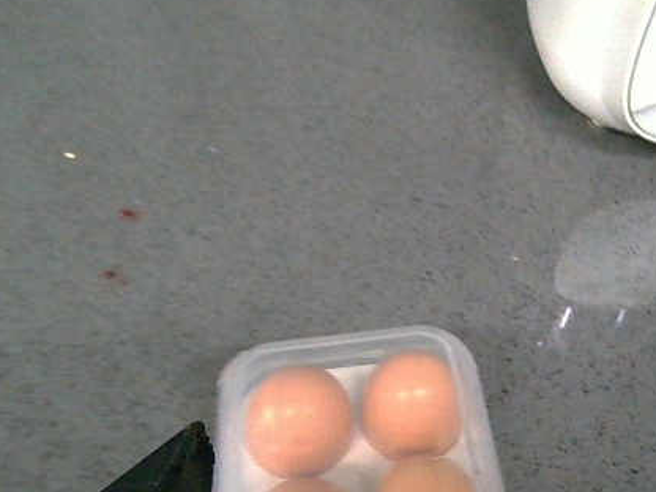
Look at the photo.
### need width of the egg at (298, 421)
3.8 cm.

### What's the distance to the egg at (298, 421) from the camera position?
22.2 cm.

